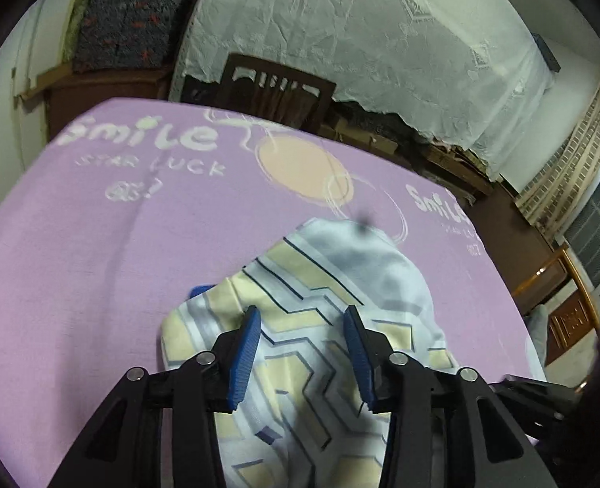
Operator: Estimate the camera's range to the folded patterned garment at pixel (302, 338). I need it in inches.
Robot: 4.5 in
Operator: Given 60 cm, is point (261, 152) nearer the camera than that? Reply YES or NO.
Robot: YES
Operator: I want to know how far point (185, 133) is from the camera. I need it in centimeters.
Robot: 28.0 cm
